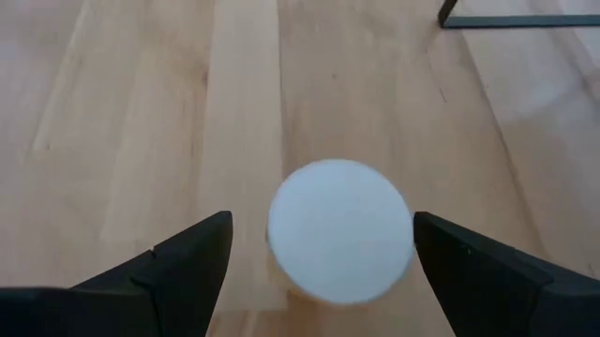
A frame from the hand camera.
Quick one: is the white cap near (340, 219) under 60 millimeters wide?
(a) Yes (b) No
(a)
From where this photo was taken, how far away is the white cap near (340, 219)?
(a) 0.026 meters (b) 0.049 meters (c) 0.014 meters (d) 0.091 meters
(d)
